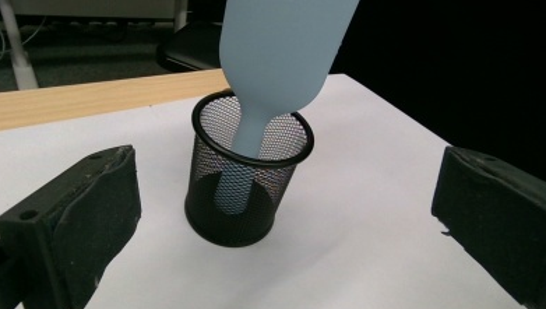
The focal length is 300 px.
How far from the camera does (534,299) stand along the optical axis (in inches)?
2.56

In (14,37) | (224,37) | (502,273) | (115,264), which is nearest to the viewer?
(502,273)

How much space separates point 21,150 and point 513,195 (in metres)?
0.345

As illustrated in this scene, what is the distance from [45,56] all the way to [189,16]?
878mm

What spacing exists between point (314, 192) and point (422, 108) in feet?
1.573

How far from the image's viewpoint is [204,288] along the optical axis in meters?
0.221

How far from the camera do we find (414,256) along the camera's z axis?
0.299 metres

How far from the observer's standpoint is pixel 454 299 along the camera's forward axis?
0.899 feet

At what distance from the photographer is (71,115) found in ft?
1.136

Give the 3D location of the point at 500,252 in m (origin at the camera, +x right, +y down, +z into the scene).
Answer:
(0.054, 0.023, 0.073)

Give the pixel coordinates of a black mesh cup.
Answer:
[246,181]

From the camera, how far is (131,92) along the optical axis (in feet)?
1.340

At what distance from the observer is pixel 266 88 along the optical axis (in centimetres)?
18.8

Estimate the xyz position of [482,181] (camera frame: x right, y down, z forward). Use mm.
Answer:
(53, 7, 78)

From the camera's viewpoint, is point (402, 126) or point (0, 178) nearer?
point (0, 178)

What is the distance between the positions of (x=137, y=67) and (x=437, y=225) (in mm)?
1661

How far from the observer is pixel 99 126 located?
0.316 m

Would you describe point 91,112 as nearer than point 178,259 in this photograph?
No

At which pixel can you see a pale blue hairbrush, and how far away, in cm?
(278, 51), 17.2 cm
